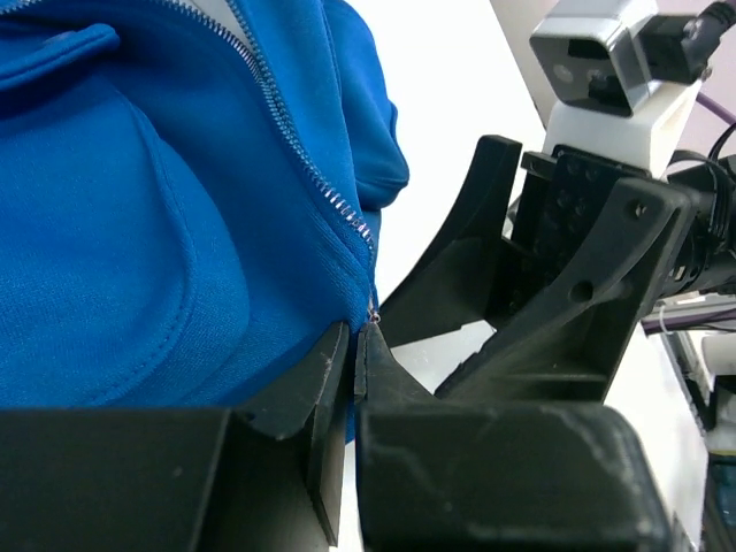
* **the jacket at pixel (138, 230) depth value:** 13.3 cm.
* **larger camera distance the spot at (577, 219) or the zipper at pixel (311, 173):** The spot at (577, 219).
* **the spot at (148, 181) z-depth:** 13.9 cm.
* **further back: the spot at (664, 342) or the spot at (652, 223):** The spot at (664, 342).
* **the spot at (130, 248) observed depth:** 13.1 cm.
* **farther of the spot at (319, 385) and the spot at (500, 113):** The spot at (500, 113).
